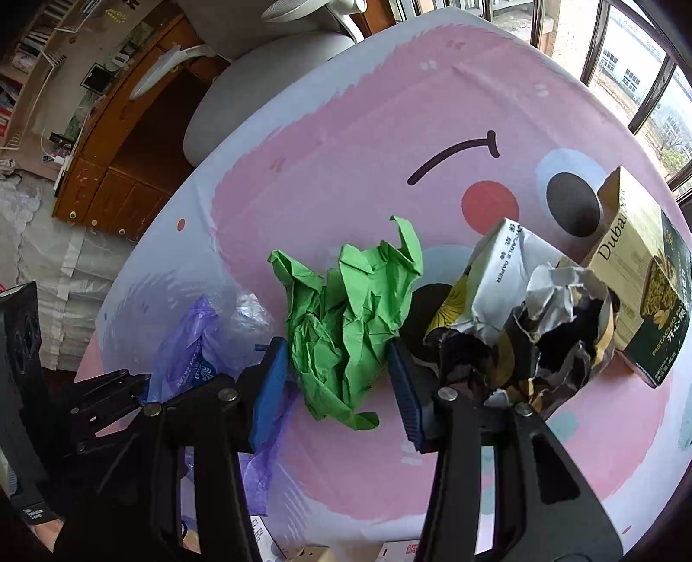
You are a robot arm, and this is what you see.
Prompt: the green paper further than 20 centimetres from cam
Answer yes or no.
Response: No

Prompt: Let me know the depth of the pastel tablecloth at (355, 143). (in cm) Number only.
Response: 22

